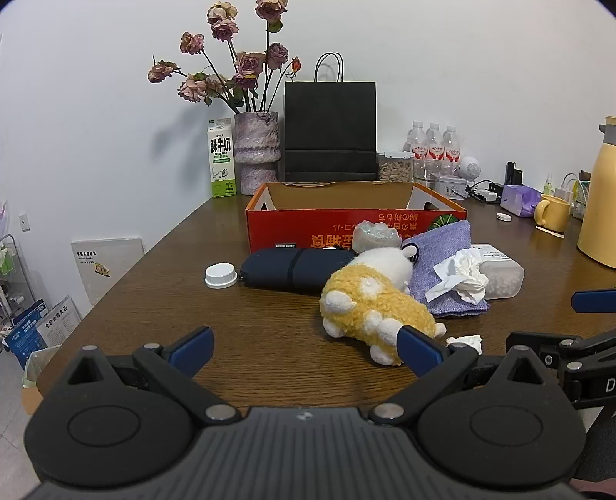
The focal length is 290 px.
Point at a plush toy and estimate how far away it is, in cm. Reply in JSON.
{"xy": [366, 304], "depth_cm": 22.5}
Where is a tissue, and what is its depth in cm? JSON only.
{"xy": [458, 271], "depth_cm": 27.3}
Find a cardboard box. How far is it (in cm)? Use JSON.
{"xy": [302, 215], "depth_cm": 39.0}
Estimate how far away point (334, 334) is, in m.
0.247
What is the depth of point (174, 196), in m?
0.938
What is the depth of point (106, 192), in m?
0.924
